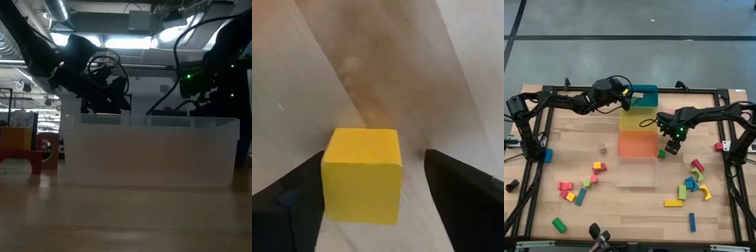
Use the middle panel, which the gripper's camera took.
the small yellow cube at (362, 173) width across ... 30 mm
